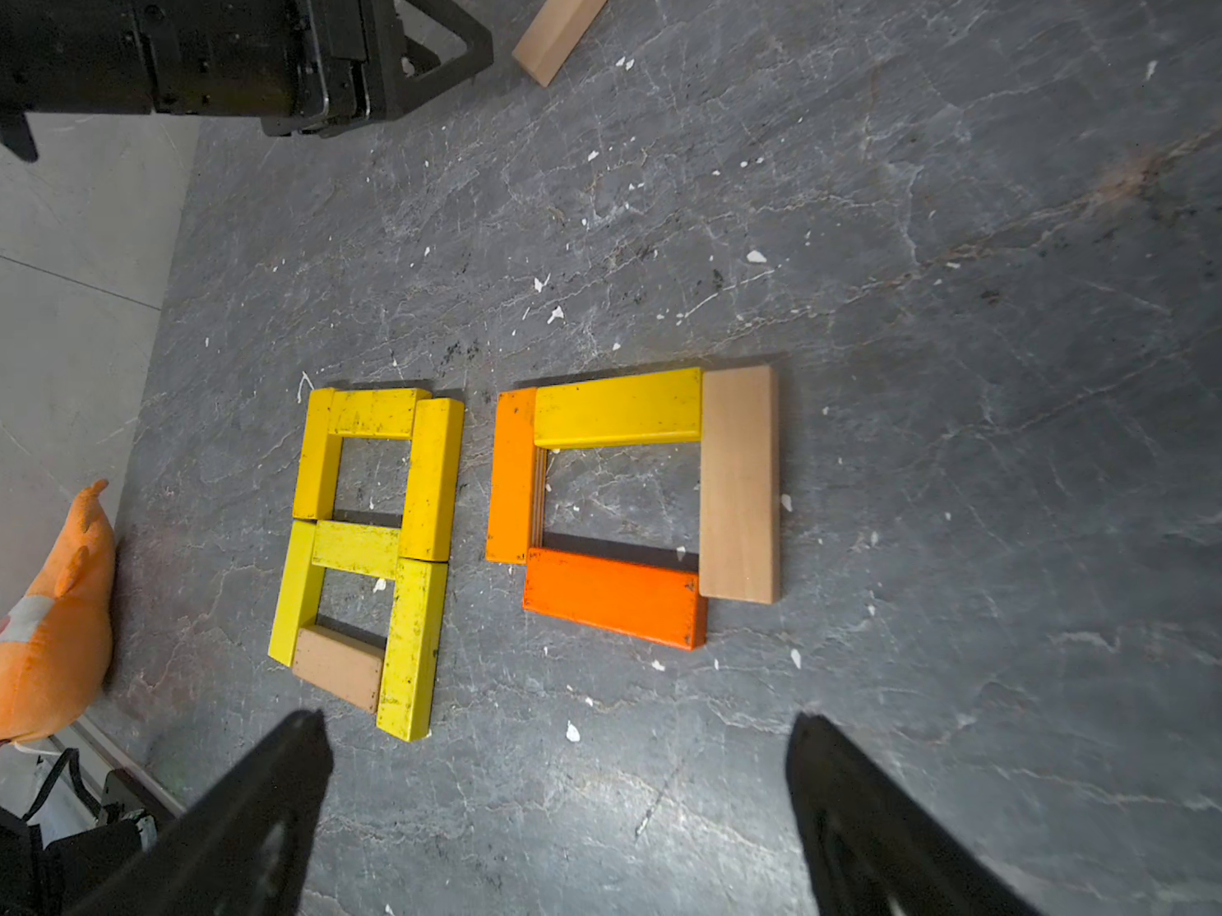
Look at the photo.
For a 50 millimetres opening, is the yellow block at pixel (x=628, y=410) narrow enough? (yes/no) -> yes
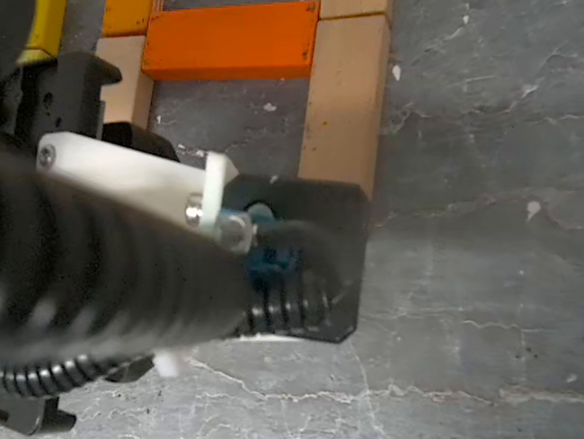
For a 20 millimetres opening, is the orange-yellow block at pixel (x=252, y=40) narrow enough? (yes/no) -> no
